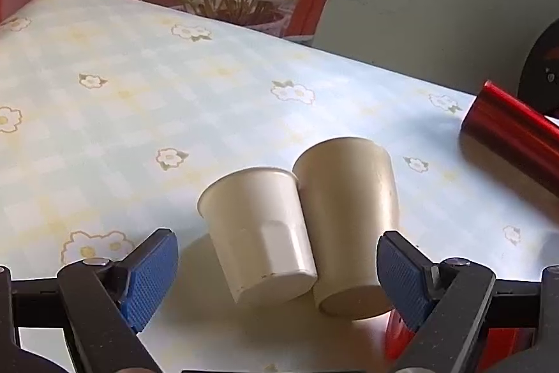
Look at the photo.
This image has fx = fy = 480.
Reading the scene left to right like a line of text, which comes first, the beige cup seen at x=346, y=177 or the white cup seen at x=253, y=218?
the white cup
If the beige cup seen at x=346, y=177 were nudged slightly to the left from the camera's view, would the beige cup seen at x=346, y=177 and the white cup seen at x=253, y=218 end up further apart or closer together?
closer together
